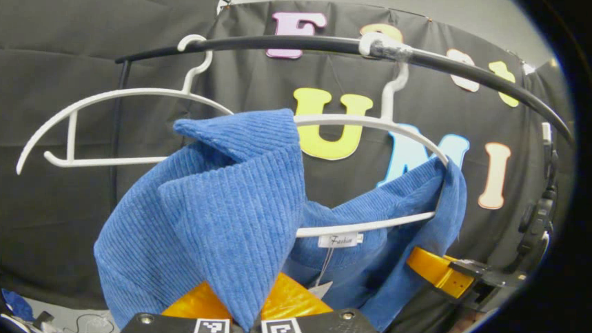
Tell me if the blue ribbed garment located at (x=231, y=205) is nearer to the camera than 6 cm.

no

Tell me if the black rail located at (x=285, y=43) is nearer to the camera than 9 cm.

no

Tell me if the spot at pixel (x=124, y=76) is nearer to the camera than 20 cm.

no

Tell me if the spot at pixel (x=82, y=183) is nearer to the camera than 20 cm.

no

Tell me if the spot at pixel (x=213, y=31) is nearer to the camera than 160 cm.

yes

